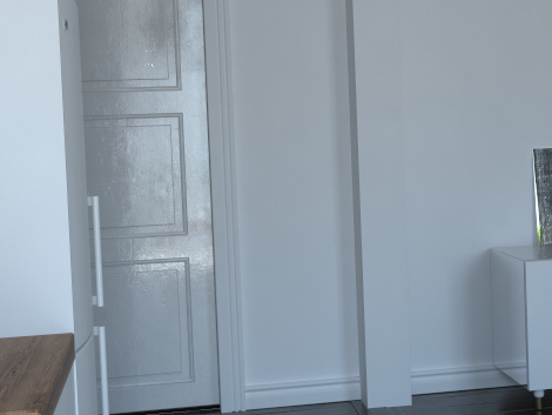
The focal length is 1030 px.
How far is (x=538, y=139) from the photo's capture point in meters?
5.31

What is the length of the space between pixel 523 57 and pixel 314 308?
1690 millimetres

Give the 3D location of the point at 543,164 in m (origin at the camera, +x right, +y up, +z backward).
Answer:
(1.40, 0.23, -5.31)

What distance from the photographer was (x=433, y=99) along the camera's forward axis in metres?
5.24

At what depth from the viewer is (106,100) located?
16.8 feet

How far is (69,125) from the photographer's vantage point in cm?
293

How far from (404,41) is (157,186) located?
1.43 meters

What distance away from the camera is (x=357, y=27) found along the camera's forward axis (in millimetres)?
4968

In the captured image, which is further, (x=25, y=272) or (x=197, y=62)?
(x=197, y=62)

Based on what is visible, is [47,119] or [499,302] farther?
[499,302]

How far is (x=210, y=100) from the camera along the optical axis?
5.09m

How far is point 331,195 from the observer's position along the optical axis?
5.22 meters

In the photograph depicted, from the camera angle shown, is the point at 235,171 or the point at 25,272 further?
the point at 235,171

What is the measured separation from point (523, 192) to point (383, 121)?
35.2 inches

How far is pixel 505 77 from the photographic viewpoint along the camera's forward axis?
527cm

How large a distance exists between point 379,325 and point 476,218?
772mm

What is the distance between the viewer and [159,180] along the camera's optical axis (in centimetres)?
518

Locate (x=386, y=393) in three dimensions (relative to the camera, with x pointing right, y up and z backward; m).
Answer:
(0.55, -0.92, -5.12)

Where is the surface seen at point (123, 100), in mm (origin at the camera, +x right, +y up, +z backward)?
(-737, 524, -5132)

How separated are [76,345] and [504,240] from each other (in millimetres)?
2968

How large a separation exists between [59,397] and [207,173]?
2810 millimetres
